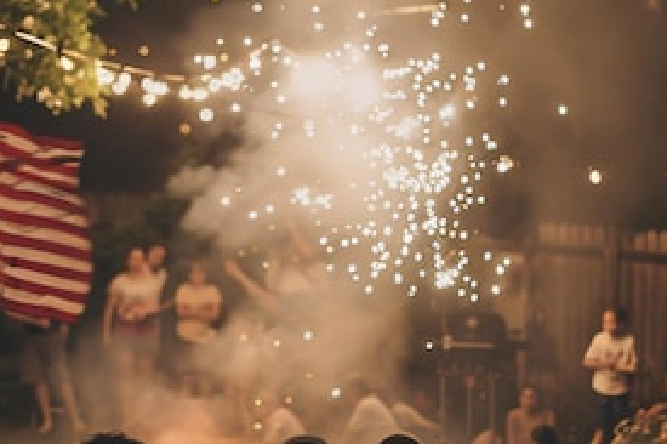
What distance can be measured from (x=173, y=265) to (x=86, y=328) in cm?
146

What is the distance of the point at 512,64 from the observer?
88.1ft

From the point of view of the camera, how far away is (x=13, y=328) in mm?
21191

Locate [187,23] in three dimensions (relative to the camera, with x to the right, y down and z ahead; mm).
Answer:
(-2148, -2937, 28687)

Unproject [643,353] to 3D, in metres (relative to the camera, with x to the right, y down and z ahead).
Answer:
(2.99, 1.27, 18.98)

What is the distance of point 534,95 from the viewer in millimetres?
28138

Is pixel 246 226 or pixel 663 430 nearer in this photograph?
pixel 663 430

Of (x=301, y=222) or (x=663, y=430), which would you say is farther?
(x=301, y=222)

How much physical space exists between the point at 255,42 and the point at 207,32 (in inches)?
424

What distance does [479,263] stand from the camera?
20278 mm

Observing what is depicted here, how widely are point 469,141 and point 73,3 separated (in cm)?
431

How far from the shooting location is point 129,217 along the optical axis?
872 inches

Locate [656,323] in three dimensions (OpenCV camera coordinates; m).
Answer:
(3.07, 0.97, 18.79)

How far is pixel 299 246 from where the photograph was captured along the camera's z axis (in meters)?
19.2

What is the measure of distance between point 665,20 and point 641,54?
2.21ft

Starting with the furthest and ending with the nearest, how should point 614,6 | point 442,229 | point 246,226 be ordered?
1. point 614,6
2. point 246,226
3. point 442,229

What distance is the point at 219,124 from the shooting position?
23.4 m

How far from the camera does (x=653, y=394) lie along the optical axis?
733 inches

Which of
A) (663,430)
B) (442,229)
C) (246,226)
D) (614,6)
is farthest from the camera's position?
(614,6)

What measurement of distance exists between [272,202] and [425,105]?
3779 millimetres

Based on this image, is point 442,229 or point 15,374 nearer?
point 442,229

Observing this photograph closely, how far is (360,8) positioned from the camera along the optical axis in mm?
17286

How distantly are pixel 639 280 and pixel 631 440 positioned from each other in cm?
487
